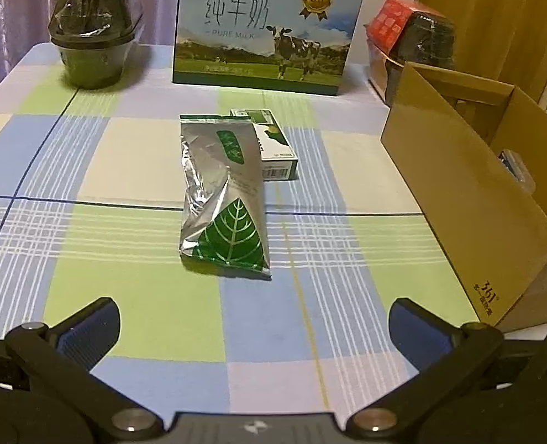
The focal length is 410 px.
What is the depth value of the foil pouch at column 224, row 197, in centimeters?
Estimated at 36.5 centimeters.
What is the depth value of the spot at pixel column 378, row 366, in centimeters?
Estimated at 31.2 centimeters.
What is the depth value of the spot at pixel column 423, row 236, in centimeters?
Estimated at 44.5 centimeters.
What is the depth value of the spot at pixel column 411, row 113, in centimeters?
Estimated at 48.8 centimeters.
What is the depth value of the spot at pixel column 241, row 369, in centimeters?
Estimated at 29.2 centimeters.
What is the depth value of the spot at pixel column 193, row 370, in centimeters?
Estimated at 28.3 centimeters.
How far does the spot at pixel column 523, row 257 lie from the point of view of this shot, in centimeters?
I'd say 30.7 centimeters.
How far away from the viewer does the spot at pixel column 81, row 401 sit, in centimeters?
About 6.3 centimeters from the camera.
